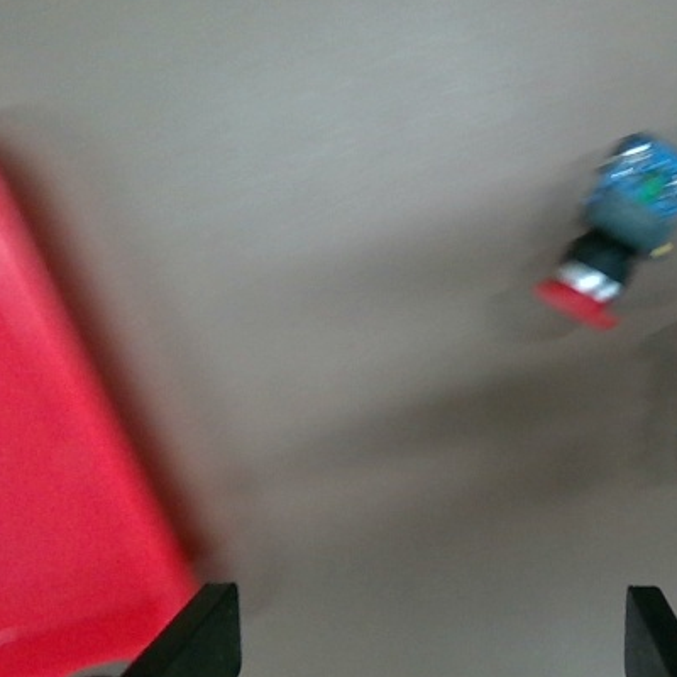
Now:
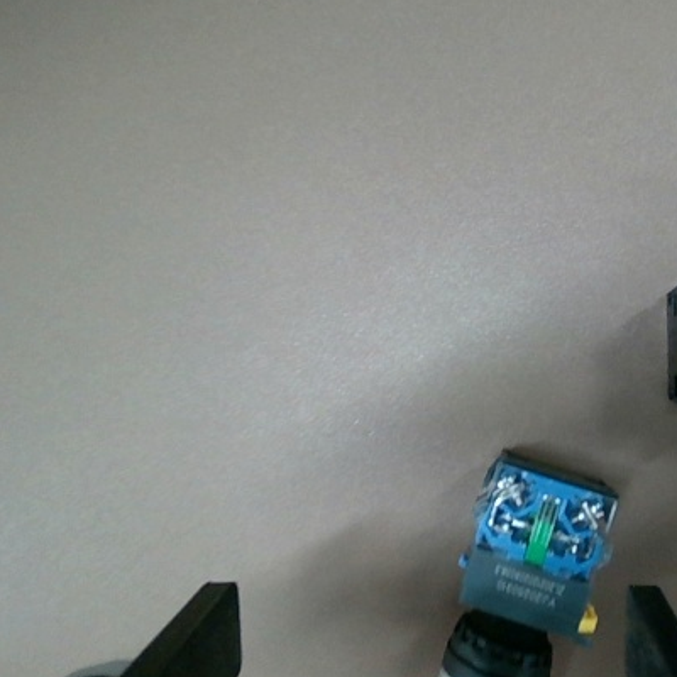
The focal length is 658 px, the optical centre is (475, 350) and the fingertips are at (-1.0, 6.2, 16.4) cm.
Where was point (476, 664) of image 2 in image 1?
[588, 261]
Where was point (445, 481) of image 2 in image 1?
[579, 152]
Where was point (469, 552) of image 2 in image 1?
[599, 192]
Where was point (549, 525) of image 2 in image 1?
[658, 181]
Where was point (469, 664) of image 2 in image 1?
[583, 261]
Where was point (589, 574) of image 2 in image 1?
[674, 217]
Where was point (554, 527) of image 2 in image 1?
[662, 182]
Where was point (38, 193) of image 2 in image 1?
out of view
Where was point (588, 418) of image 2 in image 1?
out of view
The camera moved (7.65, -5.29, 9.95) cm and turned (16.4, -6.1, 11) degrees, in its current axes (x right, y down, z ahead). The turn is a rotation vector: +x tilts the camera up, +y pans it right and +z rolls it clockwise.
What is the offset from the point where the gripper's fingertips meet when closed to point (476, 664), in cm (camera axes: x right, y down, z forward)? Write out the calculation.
Same point in image 1: (588, 261)
Lens distortion: small
Corrected for the turn = (588, 261) rotated by (-16.4, 6.1, -11) degrees = (660, 422)
Disparity in y = 422 − 664 = -242 px
Pixels from centre = 422 − 350 = 72 px
Depth = (focal length × move down − pixels from centre × move ahead) / disparity = (658 × (-5.29) − 72 × 9.95) / (-242) = (-3480.82 − 716.4) / (-242) = -4197.22 / (-242) = 17.3 cm
Right of the camera = (x − centre x) × depth / focal length = (476 − 475) × 17.3 / 658 = 0.0 cm
Down from the camera = (y − centre y) × depth / focal length = (664 − 350) × 17.3 / 658 = 8.3 cm
From the fingertips = (right, down, depth) − fingertips = (0.0, 8.3, 17.3) − (-1.0, 6.2, 16.4) = (1.0, 2.1, 0.9) cm
Between the fingers? no
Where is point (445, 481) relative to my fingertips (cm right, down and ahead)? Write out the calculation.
Same point in image 1: (579, 152)
Lens distortion: small
Corrected for the turn = (579, 152) rotated by (-16.4, 6.1, -11) degrees = (624, 321)
Disparity in x = 624 − 445 = 179 px
Pixels from centre = 624 − 475 = 149 px
Depth = (focal length × move right − pixels from centre × move ahead) / disparity = (658 × 7.65 − 149 × 9.95) / 179 = (5033.7 − 1482.55) / 179 = 3551.15 / 179 = 19.8 cm
Right of the camera = (x − centre x) × depth / focal length = (445 − 475) × 19.8 / 658 = -0.9 cm
Down from the camera = (y − centre y) × depth / focal length = (481 − 350) × 19.8 / 658 = 3.9 cm
From the fingertips = (right, down, depth) − fingertips = (-0.9, 3.9, 19.8) − (-1.0, 6.2, 16.4) = (0.1, -2.3, 3.4) cm
Between the fingers? no
